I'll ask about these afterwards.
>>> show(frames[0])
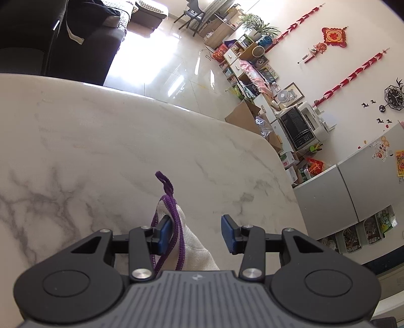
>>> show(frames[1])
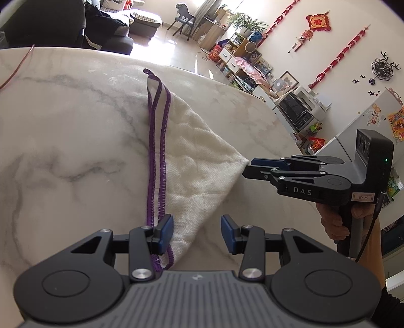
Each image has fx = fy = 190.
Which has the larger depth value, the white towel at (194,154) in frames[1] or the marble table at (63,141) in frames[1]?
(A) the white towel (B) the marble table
A
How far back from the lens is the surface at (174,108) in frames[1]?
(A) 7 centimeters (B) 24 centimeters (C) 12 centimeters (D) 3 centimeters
B
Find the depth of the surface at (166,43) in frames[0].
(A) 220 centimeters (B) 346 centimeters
A
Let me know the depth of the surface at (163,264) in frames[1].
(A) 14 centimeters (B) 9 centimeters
A
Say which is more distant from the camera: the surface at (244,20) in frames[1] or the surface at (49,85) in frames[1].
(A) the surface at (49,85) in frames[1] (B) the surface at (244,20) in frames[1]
B
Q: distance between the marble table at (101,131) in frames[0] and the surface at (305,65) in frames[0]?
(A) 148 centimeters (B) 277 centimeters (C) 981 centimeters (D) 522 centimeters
B
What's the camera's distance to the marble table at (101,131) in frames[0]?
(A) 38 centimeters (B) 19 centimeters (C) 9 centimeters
B
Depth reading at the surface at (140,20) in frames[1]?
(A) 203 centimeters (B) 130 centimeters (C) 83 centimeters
A
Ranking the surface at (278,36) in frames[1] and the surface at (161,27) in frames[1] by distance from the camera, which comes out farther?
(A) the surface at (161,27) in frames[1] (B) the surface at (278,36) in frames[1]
A
